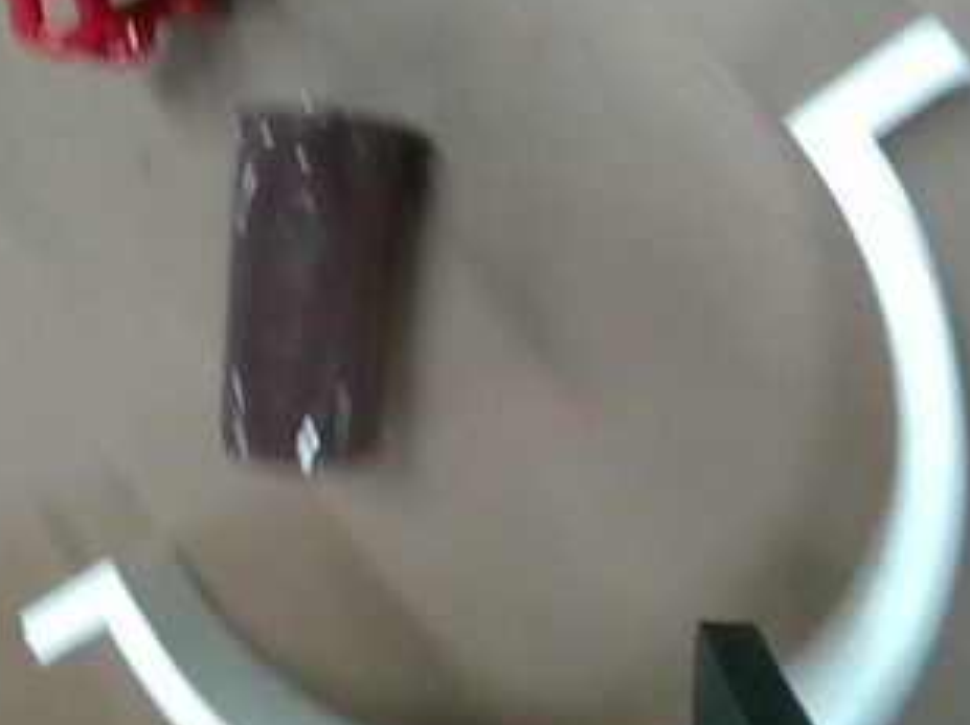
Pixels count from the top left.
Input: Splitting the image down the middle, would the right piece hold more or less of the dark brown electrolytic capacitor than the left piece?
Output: Less
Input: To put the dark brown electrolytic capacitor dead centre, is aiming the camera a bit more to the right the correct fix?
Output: No
